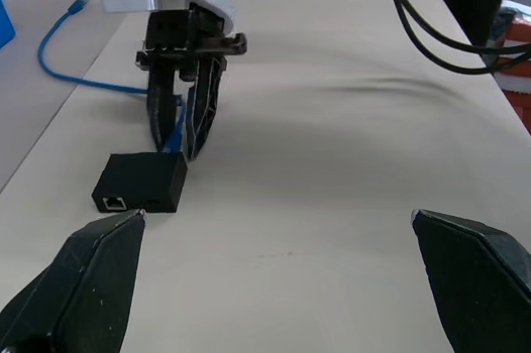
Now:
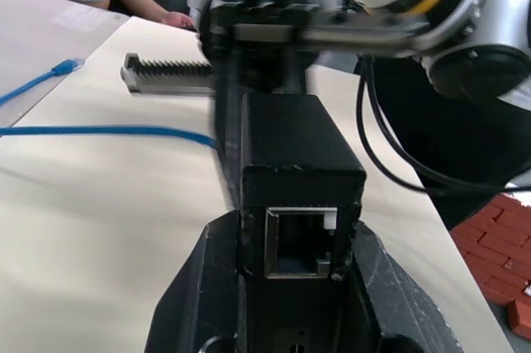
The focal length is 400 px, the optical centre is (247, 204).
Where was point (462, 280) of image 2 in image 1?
[516, 148]
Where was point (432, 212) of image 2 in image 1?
[483, 82]
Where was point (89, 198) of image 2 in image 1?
[125, 148]
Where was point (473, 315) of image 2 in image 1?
[527, 181]
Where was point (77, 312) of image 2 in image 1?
hidden
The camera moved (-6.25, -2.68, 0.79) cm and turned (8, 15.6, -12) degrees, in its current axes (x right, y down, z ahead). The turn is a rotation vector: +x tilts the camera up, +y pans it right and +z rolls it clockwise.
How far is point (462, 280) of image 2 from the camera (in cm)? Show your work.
Match in image 1: (516, 148)
Lens distortion: small
Without the rotation = (516, 148) rotated by (-8, -15.6, 12) degrees = (379, 247)
Disparity in x = 379 - 462 = -83 px
Pixels from centre = 379 - 247 = 132 px
Depth = (focal length · move right - pixels from centre · move ahead) / disparity = (400 · (-6.25) - 132 · 0.79) / (-83) = (-2500 - 104.28) / (-83) = -2604.28 / (-83) = 31.4 cm
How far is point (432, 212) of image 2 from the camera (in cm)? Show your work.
Match in image 1: (483, 82)
Lens distortion: small
Without the rotation = (483, 82) rotated by (-8, -15.6, 12) degrees = (362, 185)
Disparity in x = 362 - 432 = -70 px
Pixels from centre = 362 - 247 = 115 px
Depth = (focal length · move right - pixels from centre · move ahead) / disparity = (400 · (-6.25) - 115 · 0.79) / (-70) = (-2500 - 90.85) / (-70) = -2590.85 / (-70) = 37.0 cm
